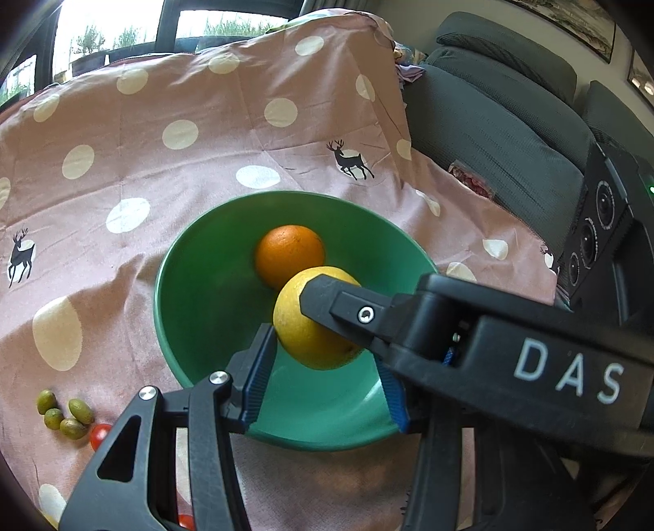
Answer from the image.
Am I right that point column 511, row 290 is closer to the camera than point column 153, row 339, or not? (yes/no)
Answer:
No
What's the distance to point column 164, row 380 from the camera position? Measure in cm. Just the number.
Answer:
12.9
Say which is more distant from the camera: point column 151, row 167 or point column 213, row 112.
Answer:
point column 213, row 112
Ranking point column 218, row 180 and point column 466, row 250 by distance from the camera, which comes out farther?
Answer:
point column 466, row 250
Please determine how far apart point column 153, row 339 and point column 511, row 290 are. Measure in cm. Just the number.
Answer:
51.1
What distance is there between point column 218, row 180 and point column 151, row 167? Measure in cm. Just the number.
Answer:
12.7
